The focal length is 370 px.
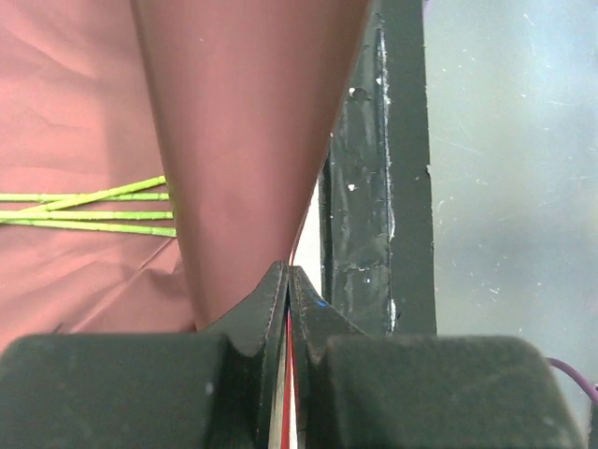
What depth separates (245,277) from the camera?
0.610 feet

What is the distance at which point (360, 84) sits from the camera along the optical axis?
354mm

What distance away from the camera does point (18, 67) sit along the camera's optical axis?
0.242 metres

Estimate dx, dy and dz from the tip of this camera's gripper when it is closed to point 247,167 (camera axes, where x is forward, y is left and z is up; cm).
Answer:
(3.8, 2.1, 4.9)

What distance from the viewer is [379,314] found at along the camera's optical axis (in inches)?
13.78

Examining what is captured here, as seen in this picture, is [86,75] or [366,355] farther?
[86,75]

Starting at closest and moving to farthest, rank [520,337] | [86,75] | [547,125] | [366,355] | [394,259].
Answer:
[366,355], [86,75], [394,259], [520,337], [547,125]

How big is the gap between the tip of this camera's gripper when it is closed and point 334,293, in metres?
0.193

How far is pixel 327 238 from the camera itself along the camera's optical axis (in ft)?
1.093

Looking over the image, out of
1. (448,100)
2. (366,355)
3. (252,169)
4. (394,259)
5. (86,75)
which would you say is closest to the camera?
(366,355)

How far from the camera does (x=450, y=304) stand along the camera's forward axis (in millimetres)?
386

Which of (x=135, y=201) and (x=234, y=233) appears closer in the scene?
(x=234, y=233)

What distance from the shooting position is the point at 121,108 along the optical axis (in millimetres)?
266

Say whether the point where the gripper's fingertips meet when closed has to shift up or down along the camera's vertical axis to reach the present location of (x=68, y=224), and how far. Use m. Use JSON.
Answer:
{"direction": "up", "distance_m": 0.020}

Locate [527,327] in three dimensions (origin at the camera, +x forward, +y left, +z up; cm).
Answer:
(43.3, -28.2, -11.9)

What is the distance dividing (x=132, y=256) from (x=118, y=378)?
0.252m

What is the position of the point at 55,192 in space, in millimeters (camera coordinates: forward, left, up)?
(246, 160, 24)

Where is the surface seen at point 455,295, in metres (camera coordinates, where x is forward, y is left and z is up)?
(0.389, -0.175, -0.071)

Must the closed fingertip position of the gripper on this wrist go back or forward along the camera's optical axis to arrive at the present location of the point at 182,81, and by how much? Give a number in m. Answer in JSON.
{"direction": "forward", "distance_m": 0.047}

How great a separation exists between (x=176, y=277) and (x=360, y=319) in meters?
0.172

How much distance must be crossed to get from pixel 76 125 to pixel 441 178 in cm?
33.7

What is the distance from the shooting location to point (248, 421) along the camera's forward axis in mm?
52

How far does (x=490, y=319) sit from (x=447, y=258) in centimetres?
9.4

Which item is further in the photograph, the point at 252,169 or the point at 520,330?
the point at 520,330

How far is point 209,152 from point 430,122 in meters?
0.279

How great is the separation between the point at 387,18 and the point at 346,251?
24.0 centimetres

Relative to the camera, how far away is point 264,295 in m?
0.106
